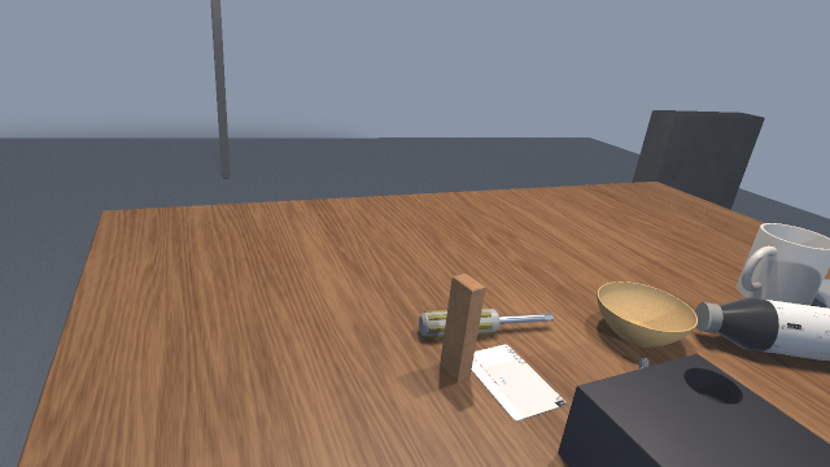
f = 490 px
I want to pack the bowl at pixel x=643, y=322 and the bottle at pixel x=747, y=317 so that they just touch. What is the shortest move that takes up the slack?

Roughly 15 millimeters.

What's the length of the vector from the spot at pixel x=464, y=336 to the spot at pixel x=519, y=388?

Roughly 70 millimeters.

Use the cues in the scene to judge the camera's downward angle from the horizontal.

Roughly 23°.

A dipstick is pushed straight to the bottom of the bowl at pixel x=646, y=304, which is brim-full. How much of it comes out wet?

Roughly 34 millimeters.

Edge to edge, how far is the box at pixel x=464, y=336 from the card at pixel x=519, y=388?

Roughly 6 millimeters.

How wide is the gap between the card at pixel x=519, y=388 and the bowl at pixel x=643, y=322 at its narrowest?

Roughly 102 millimeters.

